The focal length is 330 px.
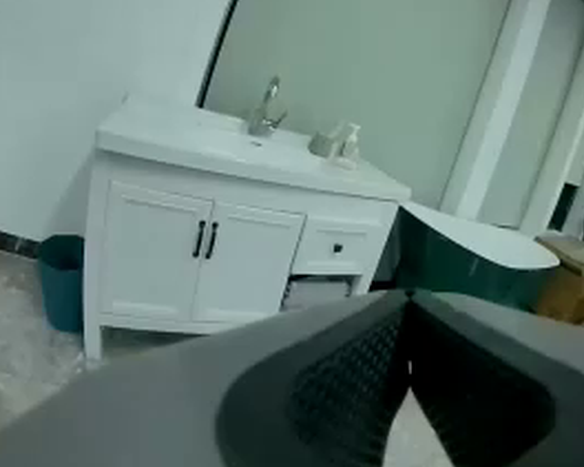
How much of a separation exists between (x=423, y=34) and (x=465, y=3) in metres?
0.386

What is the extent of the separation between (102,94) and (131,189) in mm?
553

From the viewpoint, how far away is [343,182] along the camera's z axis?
3.575ft

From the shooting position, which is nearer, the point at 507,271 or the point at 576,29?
the point at 507,271

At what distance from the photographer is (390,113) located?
167.8 cm

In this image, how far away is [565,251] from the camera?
1844mm

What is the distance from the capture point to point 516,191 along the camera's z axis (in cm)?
225.2

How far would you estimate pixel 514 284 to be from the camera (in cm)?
131.8

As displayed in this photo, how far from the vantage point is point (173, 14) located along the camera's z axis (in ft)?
3.688

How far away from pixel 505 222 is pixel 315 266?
1.982 metres

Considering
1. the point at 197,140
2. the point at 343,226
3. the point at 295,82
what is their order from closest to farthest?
the point at 197,140 → the point at 343,226 → the point at 295,82

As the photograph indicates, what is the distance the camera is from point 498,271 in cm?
120.7

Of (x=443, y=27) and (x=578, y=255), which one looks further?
(x=578, y=255)

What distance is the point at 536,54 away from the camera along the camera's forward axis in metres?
1.715

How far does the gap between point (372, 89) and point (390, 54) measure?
218 millimetres

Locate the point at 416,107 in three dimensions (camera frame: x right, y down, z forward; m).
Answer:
(0.689, -0.701, 1.700)

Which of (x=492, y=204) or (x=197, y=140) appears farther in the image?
(x=492, y=204)

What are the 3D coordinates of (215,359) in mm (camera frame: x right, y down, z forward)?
(-18, 30, 84)

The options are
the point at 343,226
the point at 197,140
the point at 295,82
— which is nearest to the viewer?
the point at 197,140

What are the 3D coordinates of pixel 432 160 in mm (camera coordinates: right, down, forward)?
(850, -426, 1895)

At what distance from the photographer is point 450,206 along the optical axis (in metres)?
1.996

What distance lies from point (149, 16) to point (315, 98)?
32.15 inches

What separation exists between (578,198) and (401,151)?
89.91 inches
